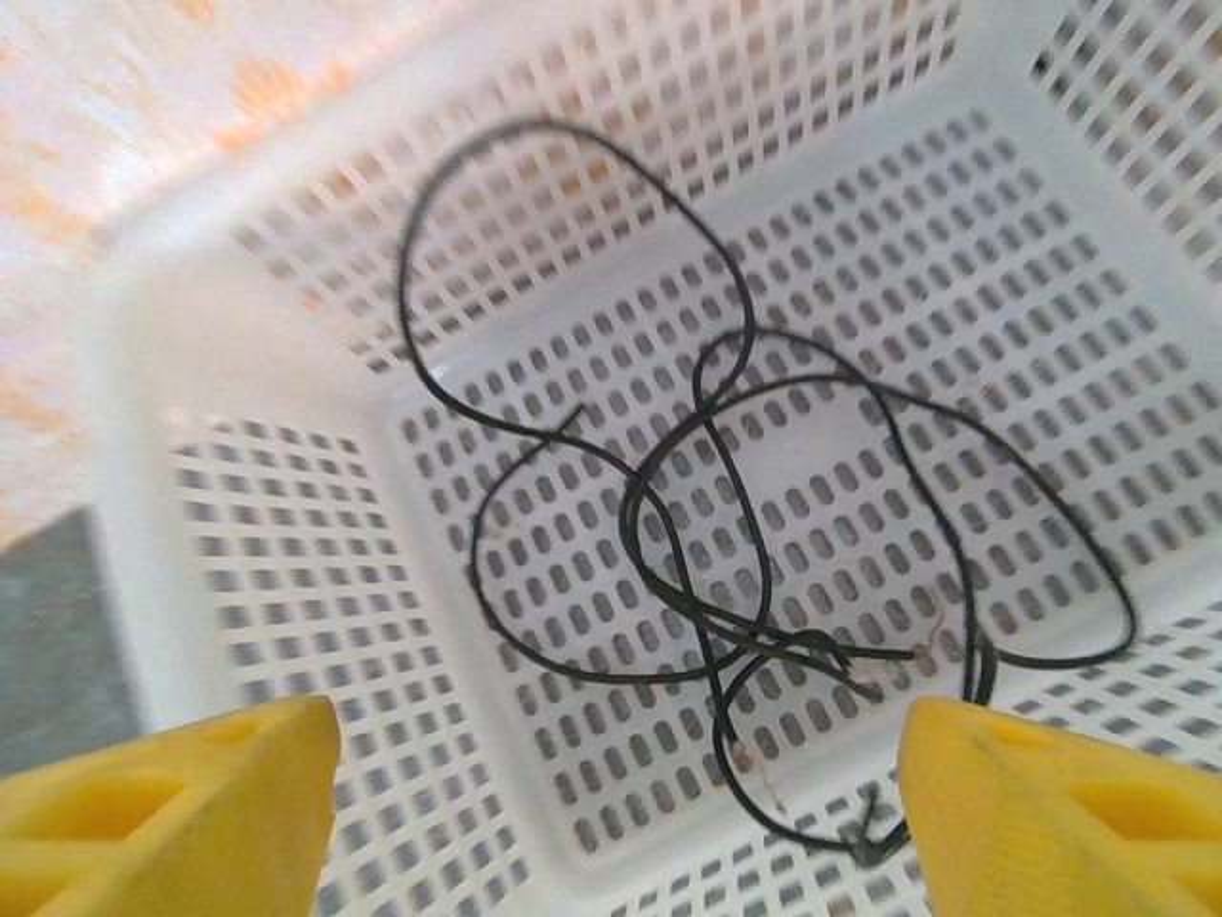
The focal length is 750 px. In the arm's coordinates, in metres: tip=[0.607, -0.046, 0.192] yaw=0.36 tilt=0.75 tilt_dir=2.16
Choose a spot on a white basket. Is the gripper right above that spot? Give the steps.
White basket: pixel (969, 190)
Where the gripper would land: (720, 687)
Gap right in the picture ≈ 0.097 m
Gap up in the picture ≈ 0.174 m
Picture right, in the arm's axes = (cos(yaw), sin(yaw)) = (cos(0.36), sin(0.36)) = (0.936, 0.352)
Picture up, in the arm's axes = (-sin(yaw), cos(yaw)) = (-0.352, 0.936)
Move = gap right * picture right + gap up * picture up = 0.097 * (0.936, 0.352) + 0.174 * (-0.352, 0.936) = (0.030, 0.197) m
Target = tip + move = (0.607, -0.046) + (0.030, 0.197) = (0.637, 0.151) m
Distance to move = sqrt(0.030^2 + 0.197^2) = 0.199 m
Lined up (within 0.02 m)? 0.199 >= 0.02, so no
